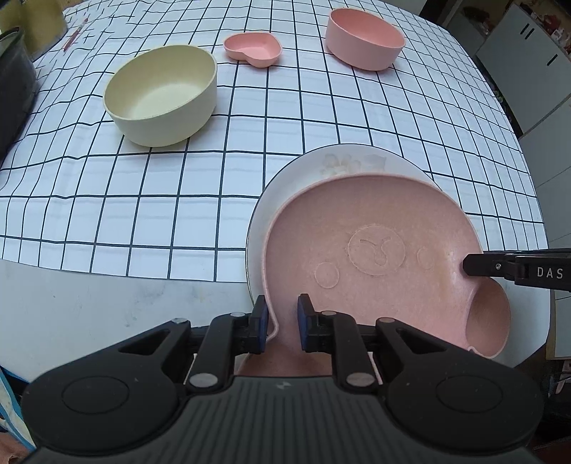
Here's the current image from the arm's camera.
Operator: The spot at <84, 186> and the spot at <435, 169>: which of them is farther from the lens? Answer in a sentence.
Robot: The spot at <435, 169> is deeper.
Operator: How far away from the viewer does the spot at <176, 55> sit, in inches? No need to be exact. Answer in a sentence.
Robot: I'd say 9 inches.
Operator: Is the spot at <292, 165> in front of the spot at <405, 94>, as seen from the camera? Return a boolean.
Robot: True
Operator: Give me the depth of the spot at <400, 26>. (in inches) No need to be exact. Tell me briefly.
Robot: Estimated at 15 inches.
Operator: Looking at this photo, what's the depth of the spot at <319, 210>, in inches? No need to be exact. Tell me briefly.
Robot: Somewhere near 7 inches.
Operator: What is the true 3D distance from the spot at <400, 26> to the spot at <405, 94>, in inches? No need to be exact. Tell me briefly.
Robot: Estimated: 11 inches.
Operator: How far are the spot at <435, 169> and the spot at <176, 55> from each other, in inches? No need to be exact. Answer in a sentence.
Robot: That's roughly 13 inches.
